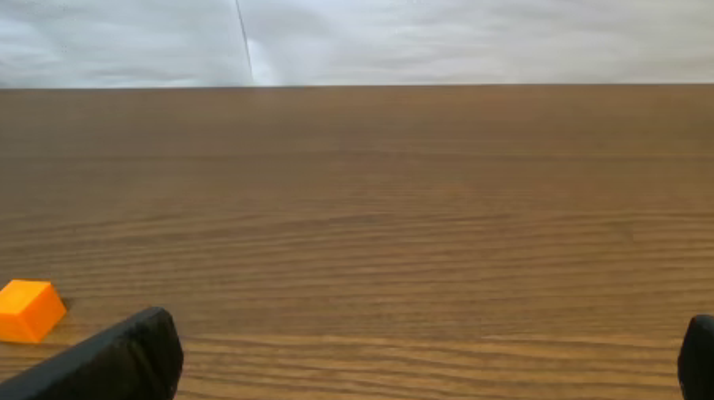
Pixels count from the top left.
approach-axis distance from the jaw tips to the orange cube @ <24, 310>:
15.6 cm
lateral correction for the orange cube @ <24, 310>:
Left
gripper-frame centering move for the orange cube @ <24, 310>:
24.4 cm to the left, 13.8 cm down
